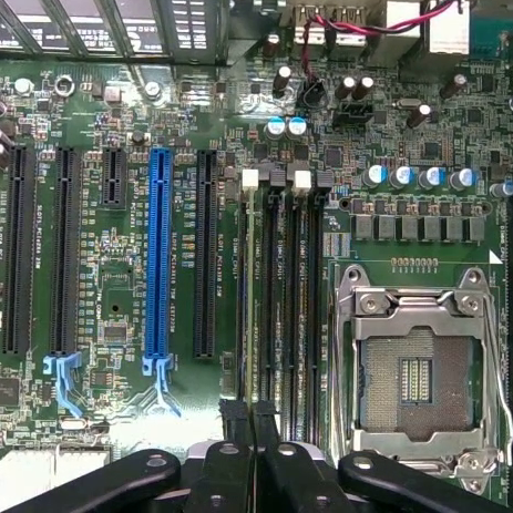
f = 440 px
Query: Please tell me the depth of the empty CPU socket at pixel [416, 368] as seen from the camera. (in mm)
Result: 195 mm from the camera.
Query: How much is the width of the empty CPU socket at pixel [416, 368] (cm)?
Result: Just about 4.6 cm.
